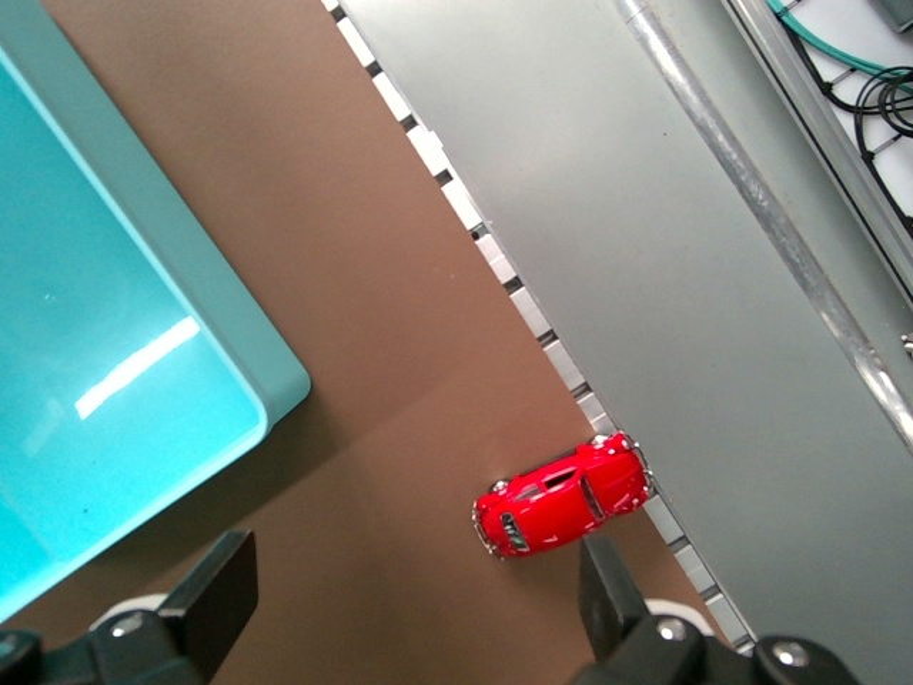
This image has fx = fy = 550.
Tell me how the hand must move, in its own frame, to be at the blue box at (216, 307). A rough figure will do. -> Left 11 cm; up 7 cm; forward 13 cm
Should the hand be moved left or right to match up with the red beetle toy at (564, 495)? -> Right
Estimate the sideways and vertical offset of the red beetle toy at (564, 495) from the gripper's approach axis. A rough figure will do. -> Right 7 cm; down 5 cm
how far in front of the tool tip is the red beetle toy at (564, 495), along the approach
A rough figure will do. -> Roughly 15 cm
